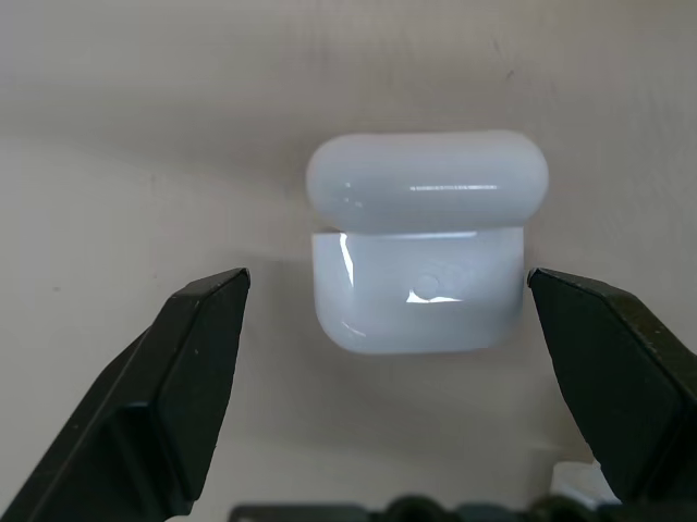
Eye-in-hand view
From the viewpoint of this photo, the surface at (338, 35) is 0.101 metres away.
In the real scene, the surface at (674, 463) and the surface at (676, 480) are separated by 0.002 metres, point to point.
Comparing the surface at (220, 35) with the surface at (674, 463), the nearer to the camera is the surface at (674, 463).
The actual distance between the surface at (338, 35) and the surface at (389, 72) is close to 0.015 metres.
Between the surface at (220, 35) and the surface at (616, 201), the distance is 0.103 metres.
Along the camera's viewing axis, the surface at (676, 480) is 0.061 metres out.
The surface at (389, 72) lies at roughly 0.101 metres from the camera.
